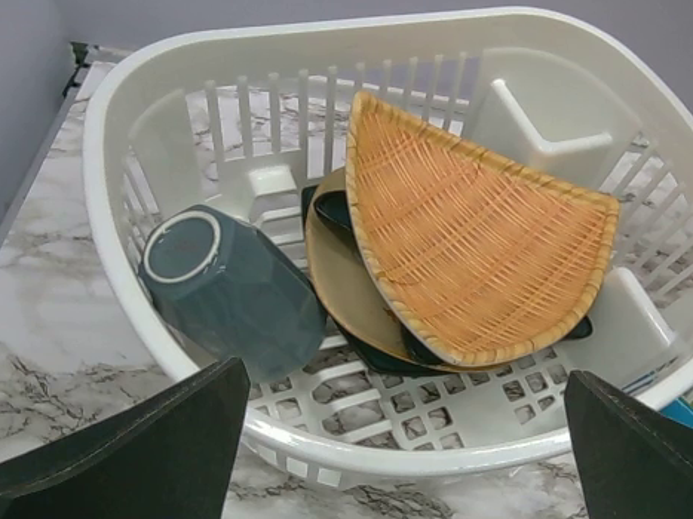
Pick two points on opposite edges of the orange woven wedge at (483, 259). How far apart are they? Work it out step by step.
Real span ≈ 18.4 cm
Edges: (349, 202), (589, 304)
Span in the image = √((589 - 349)² + (304 - 202)²) = 261 px
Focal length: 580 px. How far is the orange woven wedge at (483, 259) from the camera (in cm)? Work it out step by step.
Depth = focal length · real span / span in the image = 580 · 18.4 / 261 = 40.9 cm
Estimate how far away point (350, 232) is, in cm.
41.3
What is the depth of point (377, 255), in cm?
38.9
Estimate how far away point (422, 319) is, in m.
0.36
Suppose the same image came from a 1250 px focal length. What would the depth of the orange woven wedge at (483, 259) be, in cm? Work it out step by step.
Depth = focal length · real span / span in the image = 1250 · 18.4 / 261 = 88.1 cm
